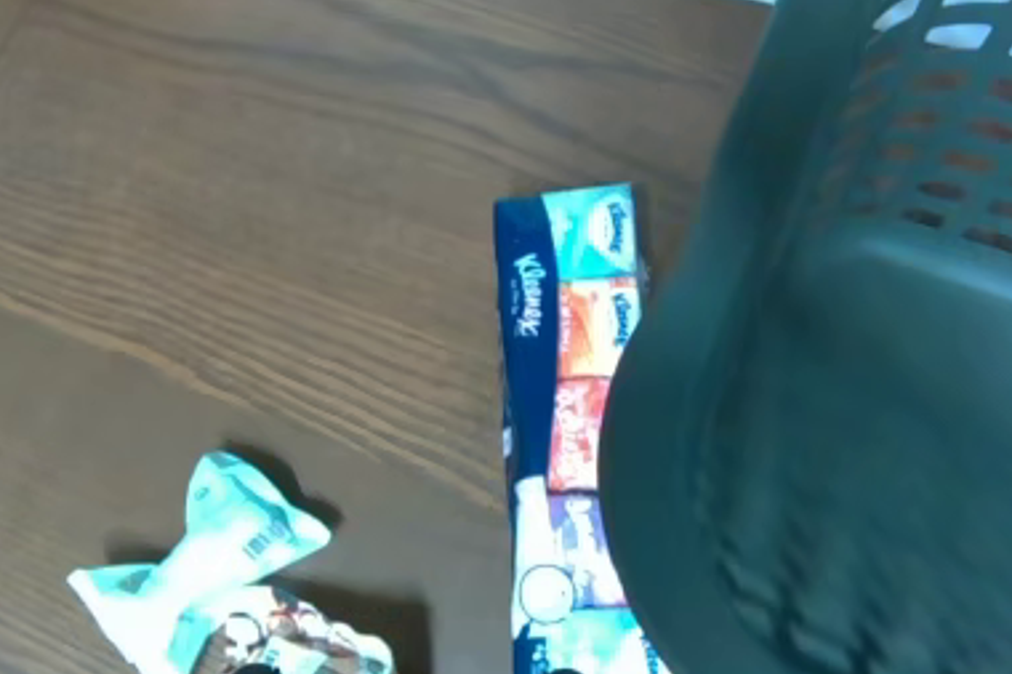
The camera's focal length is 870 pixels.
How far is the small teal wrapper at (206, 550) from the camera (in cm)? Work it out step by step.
Physical size ~ 11.8 cm
Opposite edges: (115, 648), (271, 481)
Size in pixels = sqrt((271 - 115)**2 + (648 - 481)**2) = 229 px
Distance from the camera = focal length * physical size / size in pixels = 870 * 11.8 / 229 = 44.8 cm
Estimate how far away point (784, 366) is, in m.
0.434
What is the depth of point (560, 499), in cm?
40.9
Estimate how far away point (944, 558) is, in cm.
40.5
